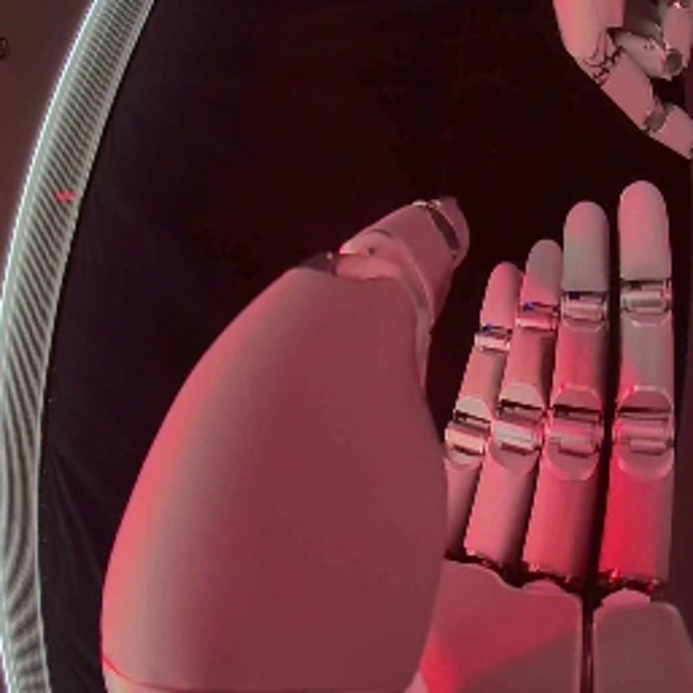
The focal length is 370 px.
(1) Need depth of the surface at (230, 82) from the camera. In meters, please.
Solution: Approx. 0.824 meters
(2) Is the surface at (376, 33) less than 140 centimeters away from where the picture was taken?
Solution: Yes
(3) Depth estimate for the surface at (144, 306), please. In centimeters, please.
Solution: Approx. 91.5 centimeters
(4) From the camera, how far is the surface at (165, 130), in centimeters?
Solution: Approx. 93.8 centimeters
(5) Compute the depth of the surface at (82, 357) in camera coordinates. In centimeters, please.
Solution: Approx. 106.8 centimeters
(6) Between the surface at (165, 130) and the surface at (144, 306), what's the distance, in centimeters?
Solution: Approx. 40.9 centimeters
